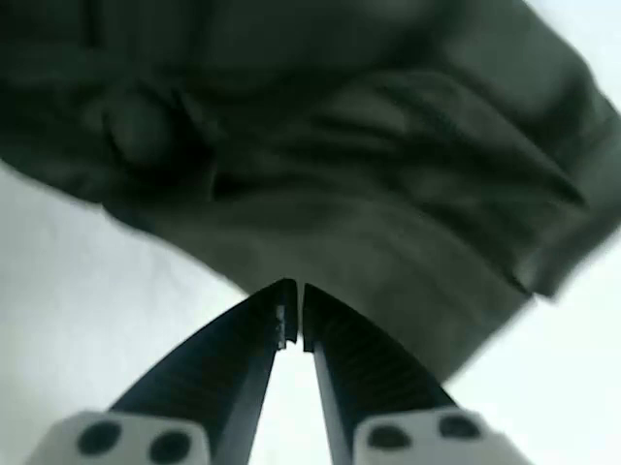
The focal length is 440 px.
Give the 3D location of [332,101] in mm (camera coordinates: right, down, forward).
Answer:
(4, -43, 142)

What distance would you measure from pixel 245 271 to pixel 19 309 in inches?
3.70

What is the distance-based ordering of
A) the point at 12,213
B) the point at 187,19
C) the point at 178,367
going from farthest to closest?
the point at 12,213
the point at 187,19
the point at 178,367

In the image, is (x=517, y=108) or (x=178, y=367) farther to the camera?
(x=517, y=108)

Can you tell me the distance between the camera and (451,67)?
0.139 metres

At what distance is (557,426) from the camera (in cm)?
20.1

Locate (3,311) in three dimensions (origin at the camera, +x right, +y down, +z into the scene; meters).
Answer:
(-0.129, 0.032, 0.177)

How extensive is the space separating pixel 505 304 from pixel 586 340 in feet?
0.149

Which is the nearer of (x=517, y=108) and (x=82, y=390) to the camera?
(x=517, y=108)

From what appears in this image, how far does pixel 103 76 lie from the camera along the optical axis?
142 millimetres

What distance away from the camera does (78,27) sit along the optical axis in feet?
0.450

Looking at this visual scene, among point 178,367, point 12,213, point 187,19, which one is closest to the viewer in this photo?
point 178,367

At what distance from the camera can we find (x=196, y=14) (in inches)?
5.29

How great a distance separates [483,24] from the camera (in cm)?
13.5

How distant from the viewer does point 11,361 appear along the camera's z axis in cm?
18.6

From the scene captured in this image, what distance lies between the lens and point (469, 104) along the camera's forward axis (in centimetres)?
14.4

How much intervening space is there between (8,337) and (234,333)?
0.439 ft

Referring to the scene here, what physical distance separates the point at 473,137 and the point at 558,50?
37 mm

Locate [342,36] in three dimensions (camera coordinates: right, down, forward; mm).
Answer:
(6, -61, 137)

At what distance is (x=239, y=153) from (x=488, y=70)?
8.5 centimetres

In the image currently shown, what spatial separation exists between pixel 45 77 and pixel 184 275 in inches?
3.24

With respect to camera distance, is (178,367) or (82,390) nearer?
(178,367)

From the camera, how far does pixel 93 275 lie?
172 millimetres
